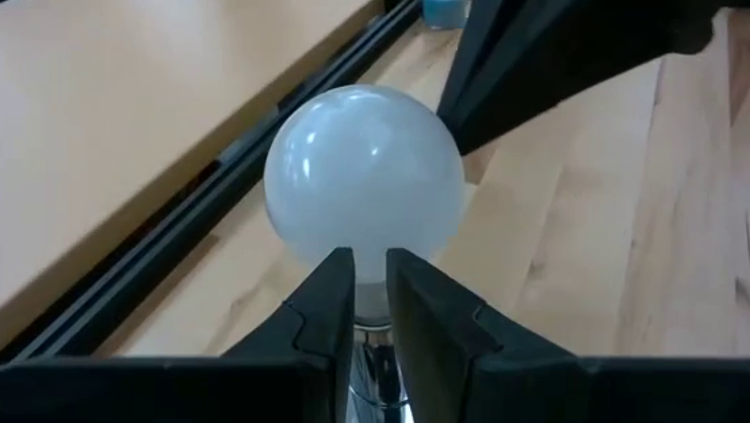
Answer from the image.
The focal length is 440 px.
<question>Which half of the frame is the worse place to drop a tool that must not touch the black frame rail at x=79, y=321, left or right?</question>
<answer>left</answer>
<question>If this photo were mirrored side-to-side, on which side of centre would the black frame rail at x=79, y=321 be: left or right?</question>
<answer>right</answer>
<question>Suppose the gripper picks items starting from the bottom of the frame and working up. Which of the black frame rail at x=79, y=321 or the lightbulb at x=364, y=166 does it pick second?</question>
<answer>the lightbulb</answer>
